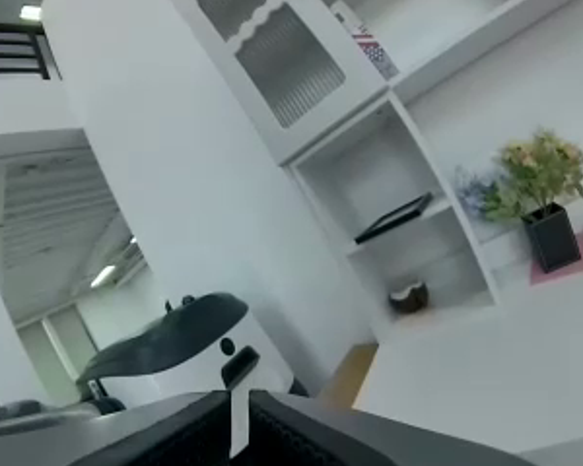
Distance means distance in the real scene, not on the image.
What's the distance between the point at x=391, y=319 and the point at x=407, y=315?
around 2 in
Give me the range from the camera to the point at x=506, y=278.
around 26 in
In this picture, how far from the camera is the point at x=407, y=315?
around 29 in
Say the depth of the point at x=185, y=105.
around 45 in
